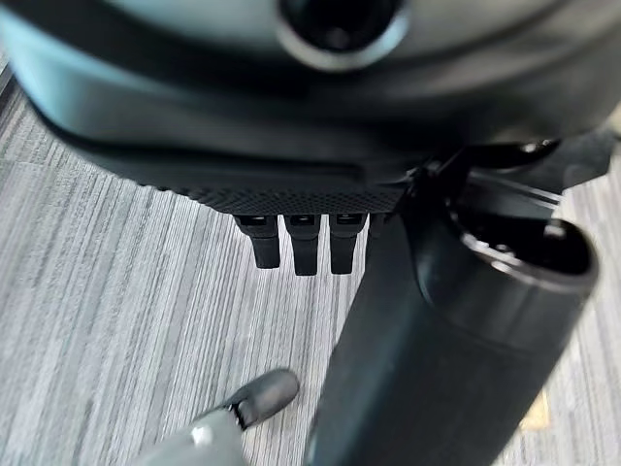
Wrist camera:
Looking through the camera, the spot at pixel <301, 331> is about 608 mm away.
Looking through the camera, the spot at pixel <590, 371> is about 684 mm away.
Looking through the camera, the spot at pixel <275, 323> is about 603 mm away.
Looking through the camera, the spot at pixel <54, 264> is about 581 mm away.
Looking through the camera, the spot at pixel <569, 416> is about 643 mm away.
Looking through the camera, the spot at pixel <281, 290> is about 621 mm away.
